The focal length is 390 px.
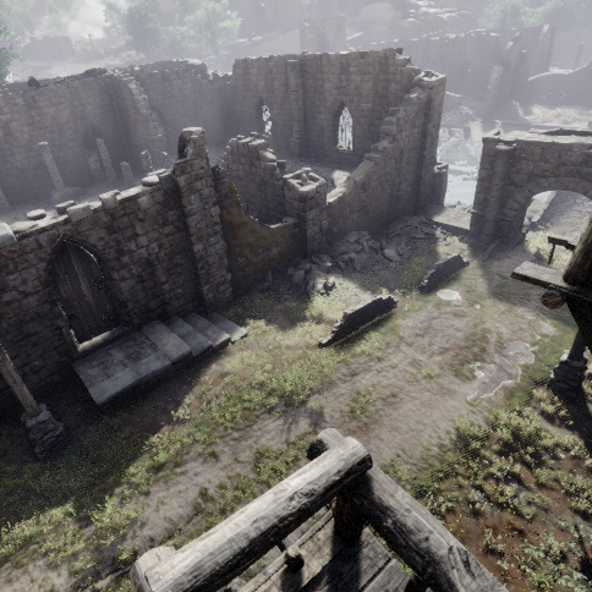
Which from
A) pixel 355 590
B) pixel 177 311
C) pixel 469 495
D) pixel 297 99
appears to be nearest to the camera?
pixel 355 590

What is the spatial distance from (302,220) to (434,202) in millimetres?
12306

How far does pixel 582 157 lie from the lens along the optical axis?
54.8 feet

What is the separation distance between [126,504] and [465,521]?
7.51 metres

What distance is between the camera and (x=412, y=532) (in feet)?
14.2

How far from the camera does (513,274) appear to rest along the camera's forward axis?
699cm

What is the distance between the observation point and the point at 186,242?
1379 cm

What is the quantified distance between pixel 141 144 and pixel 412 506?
2904cm

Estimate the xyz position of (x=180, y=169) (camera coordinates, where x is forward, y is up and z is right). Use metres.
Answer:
(12.19, 4.13, -3.77)

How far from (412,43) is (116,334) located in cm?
6255

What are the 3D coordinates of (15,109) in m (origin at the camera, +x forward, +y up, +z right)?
(23.44, 12.15, -18.29)

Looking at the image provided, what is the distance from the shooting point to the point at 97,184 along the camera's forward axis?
28.0 meters

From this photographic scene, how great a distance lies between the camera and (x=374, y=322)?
15.0 metres

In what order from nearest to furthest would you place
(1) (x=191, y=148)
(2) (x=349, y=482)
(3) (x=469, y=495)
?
(2) (x=349, y=482), (3) (x=469, y=495), (1) (x=191, y=148)

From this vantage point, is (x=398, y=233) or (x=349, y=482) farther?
(x=398, y=233)

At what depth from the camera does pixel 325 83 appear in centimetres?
2493

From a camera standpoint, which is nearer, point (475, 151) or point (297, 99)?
point (297, 99)

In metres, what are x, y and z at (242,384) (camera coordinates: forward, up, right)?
(12.36, -2.71, -1.69)

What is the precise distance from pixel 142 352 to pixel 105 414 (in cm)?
212

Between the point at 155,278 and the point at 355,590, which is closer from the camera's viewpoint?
the point at 355,590

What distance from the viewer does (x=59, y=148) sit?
26075 millimetres

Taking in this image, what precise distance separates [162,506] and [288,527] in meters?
6.80

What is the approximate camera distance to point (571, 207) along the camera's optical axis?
27149 mm
